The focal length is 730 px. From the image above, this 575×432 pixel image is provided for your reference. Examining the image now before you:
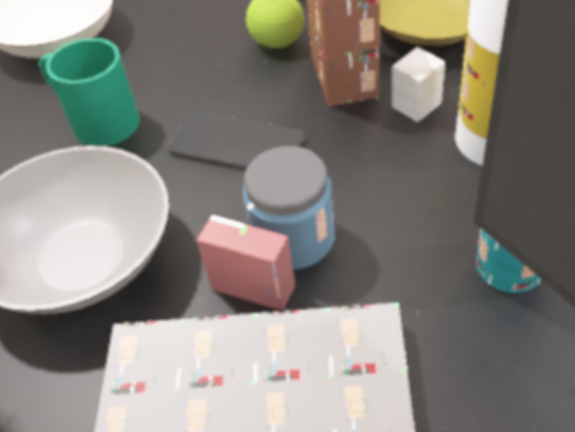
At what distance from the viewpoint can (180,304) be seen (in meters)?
0.704

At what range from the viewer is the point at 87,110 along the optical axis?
803mm

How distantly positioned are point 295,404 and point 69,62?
46.6 cm

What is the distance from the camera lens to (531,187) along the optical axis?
46.2 cm

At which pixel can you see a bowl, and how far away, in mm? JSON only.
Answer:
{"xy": [43, 9], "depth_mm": 1009}

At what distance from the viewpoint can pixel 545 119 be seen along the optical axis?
41.6cm

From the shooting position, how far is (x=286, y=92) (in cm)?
87.9

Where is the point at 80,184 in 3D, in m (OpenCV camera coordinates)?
(-0.209, -0.034, 0.775)

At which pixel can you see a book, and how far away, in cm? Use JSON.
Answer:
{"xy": [251, 427], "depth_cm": 58.8}

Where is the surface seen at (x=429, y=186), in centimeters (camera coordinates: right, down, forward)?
(15.1, -3.2, 76.6)

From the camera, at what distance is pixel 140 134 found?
33.60 inches

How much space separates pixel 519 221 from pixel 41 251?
1.566 ft

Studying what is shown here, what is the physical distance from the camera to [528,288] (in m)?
0.666

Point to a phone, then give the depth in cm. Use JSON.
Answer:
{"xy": [228, 140], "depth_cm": 82.4}

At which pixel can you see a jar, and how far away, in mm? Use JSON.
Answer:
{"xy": [291, 201], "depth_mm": 642}

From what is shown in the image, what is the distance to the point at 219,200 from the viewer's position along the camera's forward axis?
781 mm
